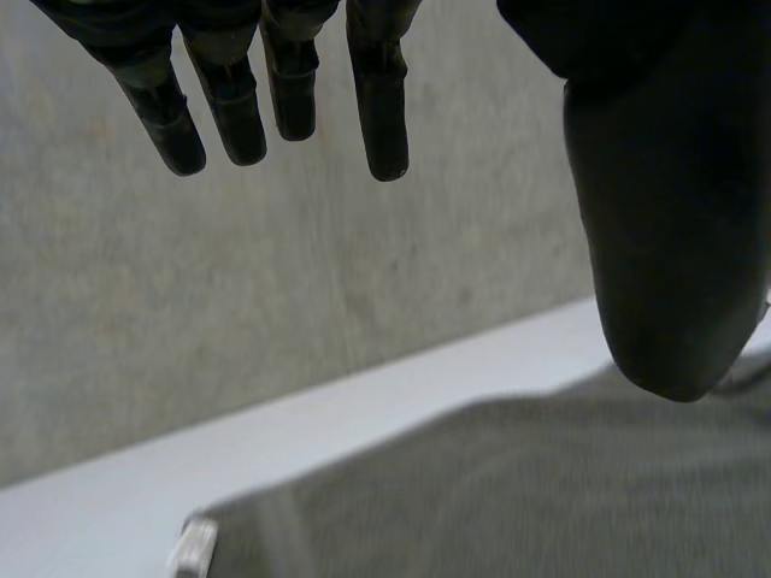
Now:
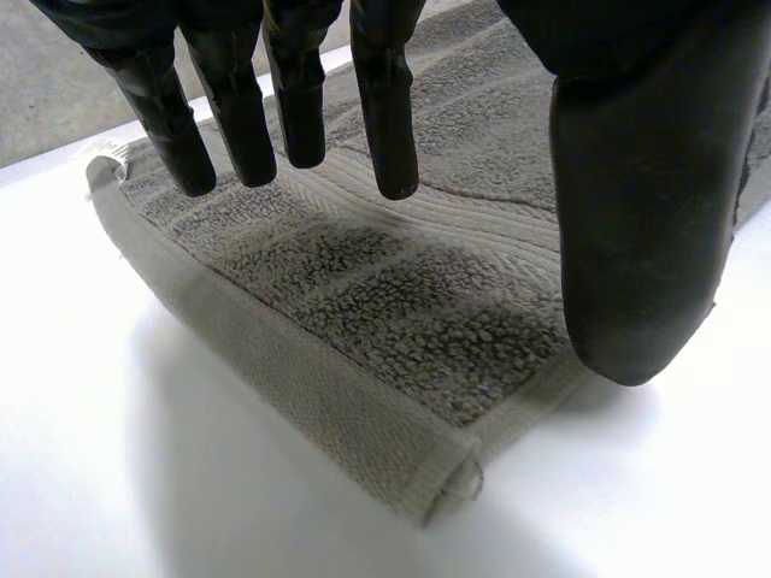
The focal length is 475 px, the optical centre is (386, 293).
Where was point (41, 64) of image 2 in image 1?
[263, 342]
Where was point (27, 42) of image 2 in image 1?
[258, 328]
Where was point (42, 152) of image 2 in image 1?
[244, 407]
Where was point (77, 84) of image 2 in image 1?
[284, 356]
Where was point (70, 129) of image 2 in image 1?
[269, 389]
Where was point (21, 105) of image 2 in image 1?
[240, 371]
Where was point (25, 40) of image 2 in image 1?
[258, 326]
